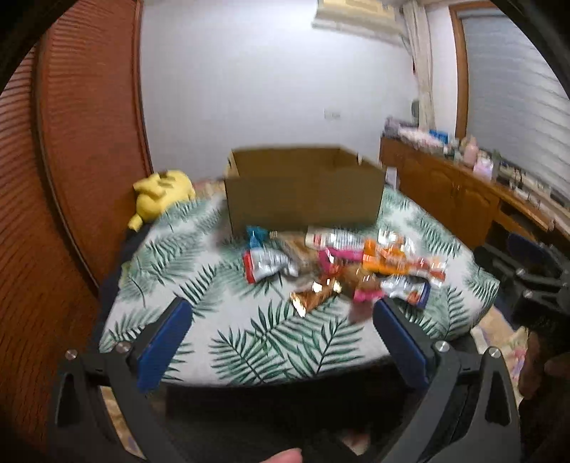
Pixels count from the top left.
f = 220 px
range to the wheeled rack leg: Not visible
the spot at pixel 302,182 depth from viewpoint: 37 centimeters
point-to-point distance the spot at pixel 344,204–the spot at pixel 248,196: 19 centimeters
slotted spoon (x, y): Not in frame
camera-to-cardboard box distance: 38 centimeters
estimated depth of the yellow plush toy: 92 centimeters
